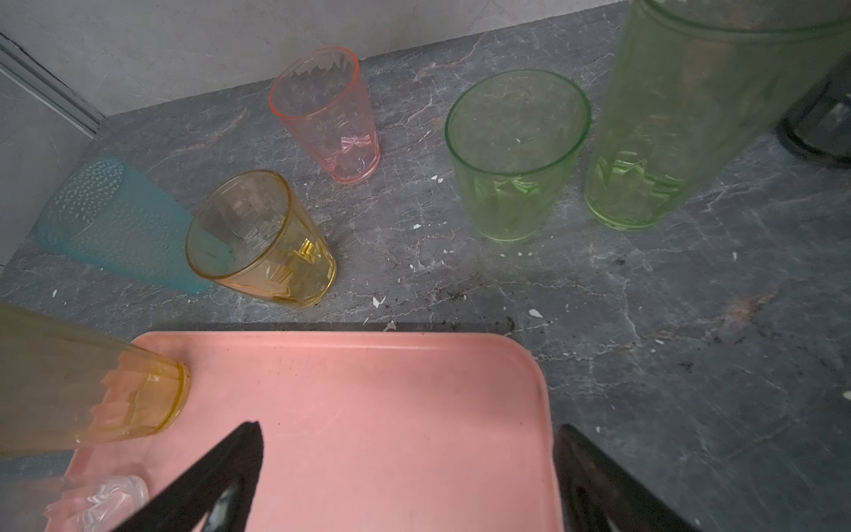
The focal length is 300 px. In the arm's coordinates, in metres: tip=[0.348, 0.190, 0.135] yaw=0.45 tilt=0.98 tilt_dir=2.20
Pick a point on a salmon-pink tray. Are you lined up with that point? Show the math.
Salmon-pink tray: pixel (406, 425)
Spot straight below the gripper: (450, 435)
Error right in the picture ≈ -0.030 m
Error up in the picture ≈ 0.007 m
Picture right, in the arm's axes = (cos(yaw), sin(yaw)) = (cos(0.45), sin(0.45)) = (0.900, 0.435)
Picture up, in the arm's axes = (-sin(yaw), cos(yaw)) = (-0.435, 0.900)
Move = error right · picture right + error up · picture up = -0.030 · (0.900, 0.435) + 0.007 · (-0.435, 0.900) = (-0.030, -0.007) m
Target = tip + move = (0.348, 0.190) + (-0.030, -0.007) = (0.318, 0.183) m
Length of the move = √((-0.030)² + (-0.007)²) = 0.031 m
Lined up (within 0.02 m)? 0.031 ≥ 0.02, so no
